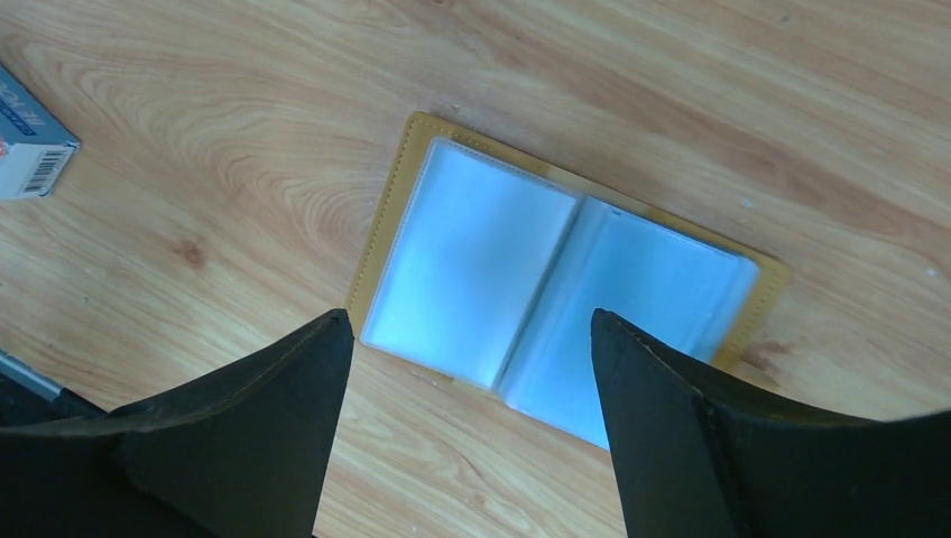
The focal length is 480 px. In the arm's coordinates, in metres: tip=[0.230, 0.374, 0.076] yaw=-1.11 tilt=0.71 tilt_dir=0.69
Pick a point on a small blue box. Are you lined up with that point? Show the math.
Small blue box: pixel (37, 142)
Where the gripper would land if it went straight down: (483, 285)
Error right in the image ≈ -0.203 m
Error up in the image ≈ 0.063 m
Image right, in the arm's axes = (cos(yaw), sin(yaw)) = (cos(-1.11), sin(-1.11)) = (0.445, -0.896)
Image up, in the arm's axes = (-sin(yaw), cos(yaw)) = (0.896, 0.445)
Move = error right × image right + error up × image up = -0.203 × (0.445, -0.896) + 0.063 × (0.896, 0.445) = (-0.034, 0.210) m
Goal = tip + move = (0.230, 0.374) + (-0.034, 0.210) = (0.196, 0.584) m
Distance to move = √((-0.034)² + 0.210²) = 0.213 m
Lined up (within 0.02 m)? 0.213 ≥ 0.02, so no
